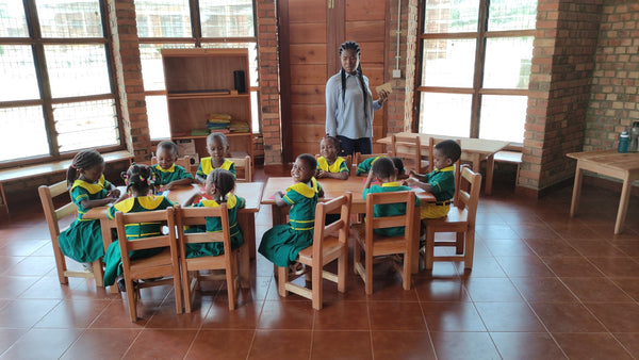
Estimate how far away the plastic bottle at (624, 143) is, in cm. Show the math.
Edge pixels: (625, 131), (623, 153)
Real size: about 23.8 cm
Apparent size = sqrt((625 - 623)^2 + (153 - 131)^2) = 22 px
Focal length: about 470 px
Distance from the camera = focal length * real size / apparent size = 470 * 23.8 / 22 = 508.5 cm
